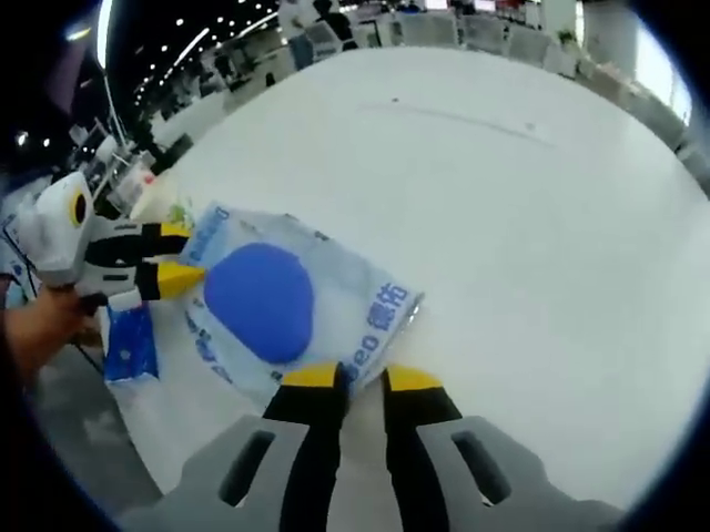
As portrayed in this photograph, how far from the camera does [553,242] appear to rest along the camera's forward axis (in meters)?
0.134

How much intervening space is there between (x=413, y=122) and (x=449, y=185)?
126mm

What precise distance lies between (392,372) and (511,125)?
0.309 metres

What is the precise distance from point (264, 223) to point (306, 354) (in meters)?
0.114

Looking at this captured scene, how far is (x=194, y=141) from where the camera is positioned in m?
1.366

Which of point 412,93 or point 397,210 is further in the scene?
point 412,93

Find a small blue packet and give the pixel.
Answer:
(131, 344)

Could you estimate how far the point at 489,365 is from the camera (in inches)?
4.32

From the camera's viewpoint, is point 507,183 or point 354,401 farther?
point 507,183

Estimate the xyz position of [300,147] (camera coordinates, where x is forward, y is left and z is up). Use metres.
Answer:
(0.270, 0.076, 0.146)

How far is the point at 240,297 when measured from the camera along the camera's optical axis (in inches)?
6.19

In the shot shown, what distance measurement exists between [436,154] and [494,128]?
0.342ft

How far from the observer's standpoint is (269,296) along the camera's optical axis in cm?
15.2

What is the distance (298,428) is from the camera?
0.060 meters

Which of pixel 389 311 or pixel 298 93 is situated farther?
pixel 298 93

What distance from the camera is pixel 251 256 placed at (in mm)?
171

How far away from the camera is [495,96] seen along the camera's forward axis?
0.265m

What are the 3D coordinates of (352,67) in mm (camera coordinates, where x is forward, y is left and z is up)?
(482, 20, 535)
